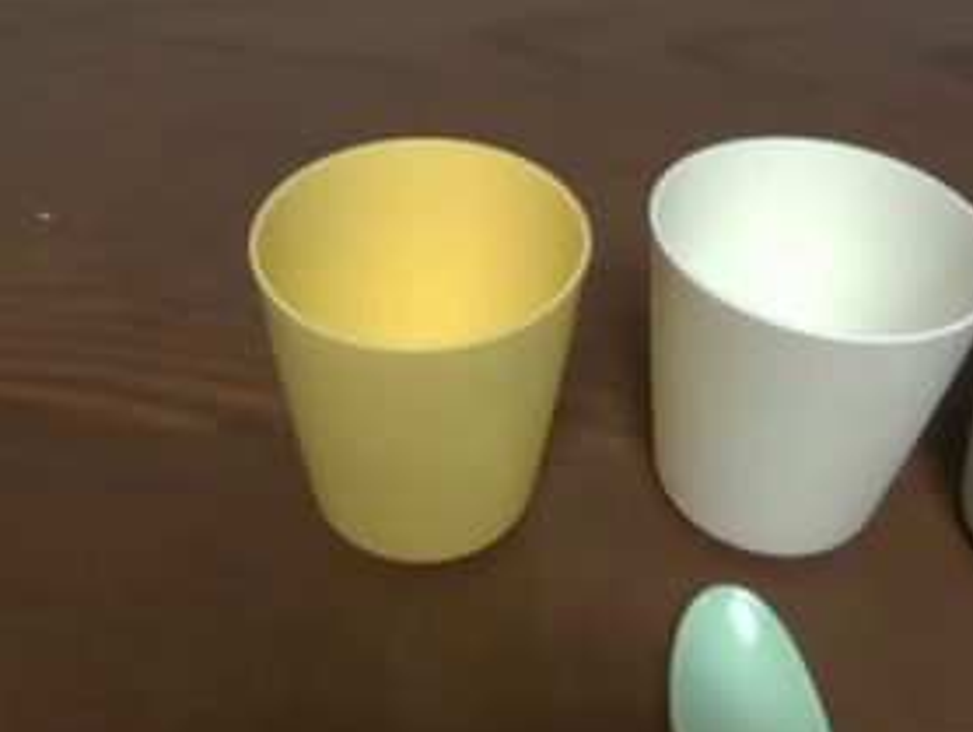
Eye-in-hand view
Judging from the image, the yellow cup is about 10.1 cm long.
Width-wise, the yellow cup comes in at 6.6 cm.
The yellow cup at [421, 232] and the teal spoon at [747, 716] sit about 13.5 cm from each other.
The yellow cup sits 29.3 cm from the camera.
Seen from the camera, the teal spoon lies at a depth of 23.9 cm.
